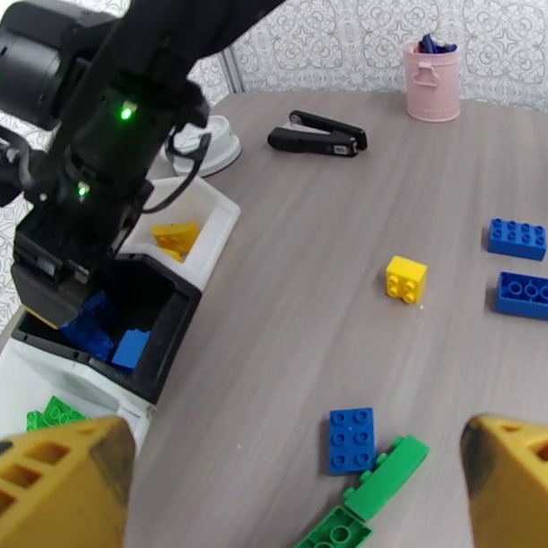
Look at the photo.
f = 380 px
<question>Which border of the image, left or right, is farther from the yellow brick near 406,278?</question>
<answer>left</answer>
<question>A scan reads the image's pixels row by row starting from the bottom. Which does it reach first, the yellow brick near 406,278 or the blue brick near 351,439?</question>
<answer>the blue brick</answer>
<question>From the camera's view, does the yellow brick near 406,278 add to the count of things on the gripper's right side?</question>
<answer>yes</answer>
